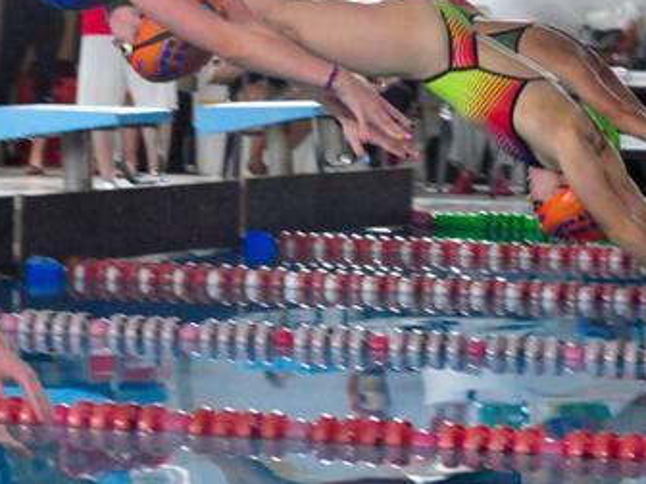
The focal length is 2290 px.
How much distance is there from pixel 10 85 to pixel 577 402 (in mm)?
10024

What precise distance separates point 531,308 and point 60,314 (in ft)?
6.41

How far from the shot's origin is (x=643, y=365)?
700cm

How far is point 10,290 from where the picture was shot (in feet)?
28.1

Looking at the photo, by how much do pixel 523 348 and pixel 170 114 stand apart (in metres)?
3.43

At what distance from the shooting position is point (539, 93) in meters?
7.07

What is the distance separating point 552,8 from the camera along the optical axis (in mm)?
15180

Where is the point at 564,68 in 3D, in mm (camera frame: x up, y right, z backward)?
(602, 833, -7952)

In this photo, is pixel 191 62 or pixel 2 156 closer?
pixel 191 62

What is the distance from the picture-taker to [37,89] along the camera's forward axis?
51.9 ft

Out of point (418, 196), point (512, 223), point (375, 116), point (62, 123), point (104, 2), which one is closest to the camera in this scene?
point (375, 116)

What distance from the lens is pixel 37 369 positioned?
6.64 m

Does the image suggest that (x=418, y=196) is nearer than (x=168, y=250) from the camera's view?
No

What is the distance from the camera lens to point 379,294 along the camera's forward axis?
8.84 m

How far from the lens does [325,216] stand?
1173cm

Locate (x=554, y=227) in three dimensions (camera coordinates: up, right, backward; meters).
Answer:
(0.04, 0.69, -6.83)

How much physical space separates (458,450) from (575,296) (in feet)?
11.1

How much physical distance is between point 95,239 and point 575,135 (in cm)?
318

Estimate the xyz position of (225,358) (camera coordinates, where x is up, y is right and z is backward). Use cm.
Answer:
(-36, -30, -704)

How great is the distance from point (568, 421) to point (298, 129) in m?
7.40

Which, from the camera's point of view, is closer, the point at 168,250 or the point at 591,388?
the point at 591,388

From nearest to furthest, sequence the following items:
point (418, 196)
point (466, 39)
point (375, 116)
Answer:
point (375, 116), point (466, 39), point (418, 196)

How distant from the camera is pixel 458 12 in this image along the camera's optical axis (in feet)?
24.3
